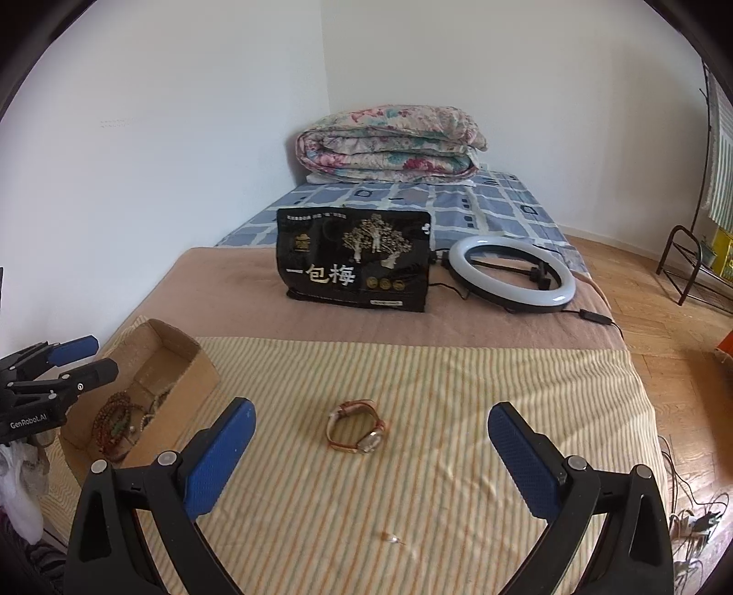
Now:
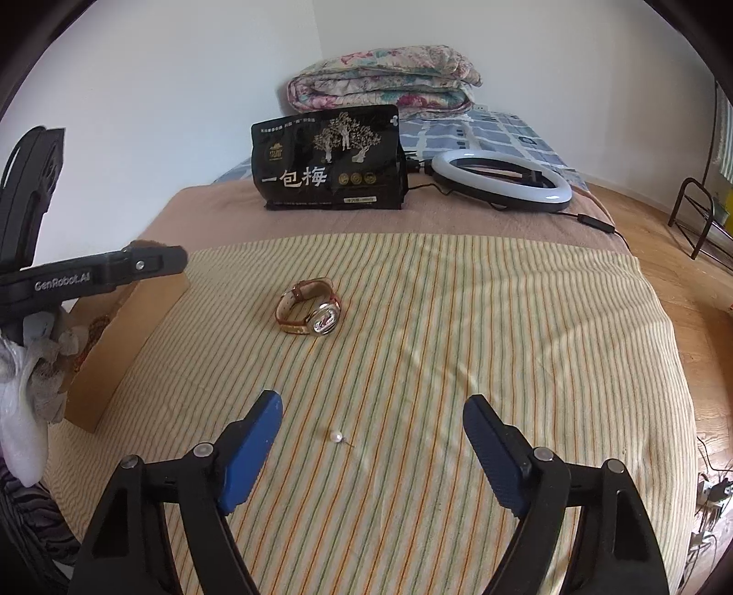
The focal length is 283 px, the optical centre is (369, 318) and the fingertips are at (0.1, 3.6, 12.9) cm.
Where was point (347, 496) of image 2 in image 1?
[402, 579]
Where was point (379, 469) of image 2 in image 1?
[425, 558]
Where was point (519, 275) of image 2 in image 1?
[530, 389]
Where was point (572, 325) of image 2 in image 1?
[570, 432]
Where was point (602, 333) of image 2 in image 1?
[594, 435]
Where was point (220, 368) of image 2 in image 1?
[274, 478]
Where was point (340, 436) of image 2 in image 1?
[395, 538]
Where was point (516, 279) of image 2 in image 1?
[528, 394]
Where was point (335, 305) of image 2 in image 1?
[381, 430]
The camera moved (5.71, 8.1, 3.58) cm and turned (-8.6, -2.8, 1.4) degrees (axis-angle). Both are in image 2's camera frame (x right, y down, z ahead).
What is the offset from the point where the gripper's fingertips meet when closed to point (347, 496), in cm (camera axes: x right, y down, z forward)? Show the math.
Match in image 1: (402, 579)
Lens distortion: too large to triangulate
Depth ≈ 15.7 cm
Right of the camera ≈ -1.4 cm
Down from the camera ≈ 11.7 cm
Offset = (right, down, depth) − fingertips = (-1.4, 11.7, 15.7) − (0.1, 3.6, 12.9) = (-1.5, 8.1, 2.8) cm
Would the fingertips close on that exact spot? no
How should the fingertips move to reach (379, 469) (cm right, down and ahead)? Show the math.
Match in image 1: (425, 558)
Lens distortion: too large to triangulate
Depth ≈ 16.7 cm
Right of the camera ≈ 0.6 cm
Down from the camera ≈ 10.0 cm
Offset = (right, down, depth) − fingertips = (0.6, 10.0, 16.7) − (0.1, 3.6, 12.9) = (0.5, 6.4, 3.8) cm
Would the fingertips close on that exact spot? no
